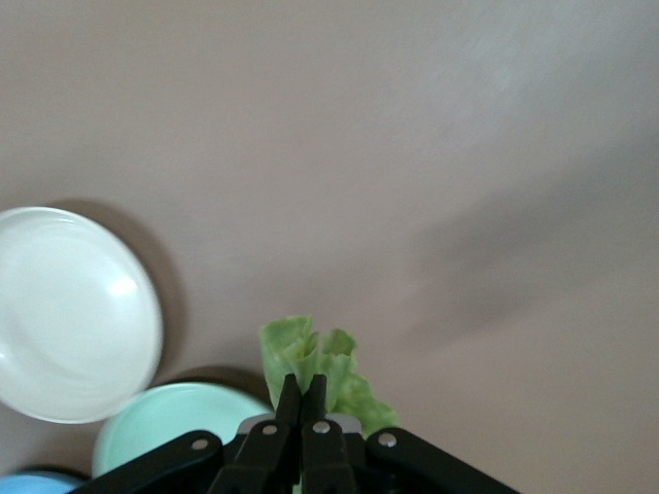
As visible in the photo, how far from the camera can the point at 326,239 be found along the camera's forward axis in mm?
335

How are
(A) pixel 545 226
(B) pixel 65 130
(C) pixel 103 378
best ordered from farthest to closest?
(C) pixel 103 378, (B) pixel 65 130, (A) pixel 545 226

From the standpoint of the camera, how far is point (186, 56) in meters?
0.324

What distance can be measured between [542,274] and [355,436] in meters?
0.259

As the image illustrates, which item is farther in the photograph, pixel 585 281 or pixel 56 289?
pixel 56 289

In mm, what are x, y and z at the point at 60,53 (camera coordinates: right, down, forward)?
(-231, -167, 336)

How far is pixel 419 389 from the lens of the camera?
347 millimetres

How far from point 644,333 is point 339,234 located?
25.8 centimetres

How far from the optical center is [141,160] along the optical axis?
343 mm

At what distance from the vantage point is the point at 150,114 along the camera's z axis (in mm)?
336

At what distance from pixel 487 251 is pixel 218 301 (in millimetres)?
233

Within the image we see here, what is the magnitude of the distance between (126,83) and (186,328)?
21.9 cm

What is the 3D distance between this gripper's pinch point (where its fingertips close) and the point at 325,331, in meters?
0.185

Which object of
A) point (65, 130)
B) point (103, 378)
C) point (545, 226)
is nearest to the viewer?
point (545, 226)

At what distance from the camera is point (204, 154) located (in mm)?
336

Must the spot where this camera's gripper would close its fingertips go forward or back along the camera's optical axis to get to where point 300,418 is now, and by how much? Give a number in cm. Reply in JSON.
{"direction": "back", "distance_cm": 3.8}

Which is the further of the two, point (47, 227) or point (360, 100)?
point (47, 227)

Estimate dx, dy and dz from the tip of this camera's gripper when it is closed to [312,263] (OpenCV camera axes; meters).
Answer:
(-0.006, -0.047, 0.176)

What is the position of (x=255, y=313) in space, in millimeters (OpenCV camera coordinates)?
(-67, 57, 353)

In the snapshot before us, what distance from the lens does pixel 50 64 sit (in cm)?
33.9

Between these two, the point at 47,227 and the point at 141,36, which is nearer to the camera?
the point at 141,36

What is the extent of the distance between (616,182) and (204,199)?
32.9 cm

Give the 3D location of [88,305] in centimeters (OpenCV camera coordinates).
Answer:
(-22.5, 5.2, 36.4)

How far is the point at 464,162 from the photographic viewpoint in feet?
1.023

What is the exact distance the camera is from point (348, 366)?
0.164 m

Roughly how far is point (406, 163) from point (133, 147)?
0.764ft

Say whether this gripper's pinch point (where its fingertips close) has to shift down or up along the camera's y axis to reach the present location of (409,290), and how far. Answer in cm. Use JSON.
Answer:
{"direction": "up", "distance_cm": 2.5}
